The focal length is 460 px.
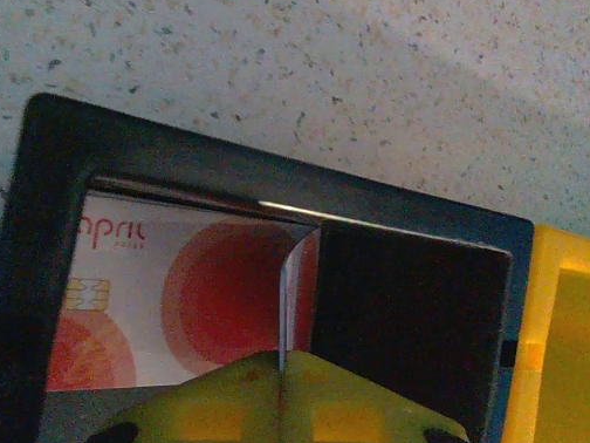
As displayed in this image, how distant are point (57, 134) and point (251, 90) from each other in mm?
106

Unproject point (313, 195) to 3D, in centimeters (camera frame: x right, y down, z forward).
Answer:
(0.3, -0.5, 8.9)

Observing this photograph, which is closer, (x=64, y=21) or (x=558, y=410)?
(x=64, y=21)

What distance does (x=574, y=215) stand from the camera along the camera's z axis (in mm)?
275

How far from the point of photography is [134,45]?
141mm

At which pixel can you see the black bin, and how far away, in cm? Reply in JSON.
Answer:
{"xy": [249, 170], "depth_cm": 8.2}

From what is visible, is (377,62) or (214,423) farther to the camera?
(377,62)

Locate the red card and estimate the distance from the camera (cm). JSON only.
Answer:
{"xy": [179, 305], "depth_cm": 13.9}

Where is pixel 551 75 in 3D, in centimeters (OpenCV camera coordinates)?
(14.2, -8.1, 25.6)

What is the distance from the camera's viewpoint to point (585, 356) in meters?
0.21

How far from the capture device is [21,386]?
0.06 meters

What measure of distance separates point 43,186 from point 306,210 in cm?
4.6

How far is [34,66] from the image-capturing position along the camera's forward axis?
0.418ft

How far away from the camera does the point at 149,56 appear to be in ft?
0.47

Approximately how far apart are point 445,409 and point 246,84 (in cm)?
12.1

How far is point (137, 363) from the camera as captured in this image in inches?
5.24

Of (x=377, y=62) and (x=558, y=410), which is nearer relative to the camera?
(x=377, y=62)

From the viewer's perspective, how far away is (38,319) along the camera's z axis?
0.209 ft

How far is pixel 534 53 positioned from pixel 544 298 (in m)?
0.17
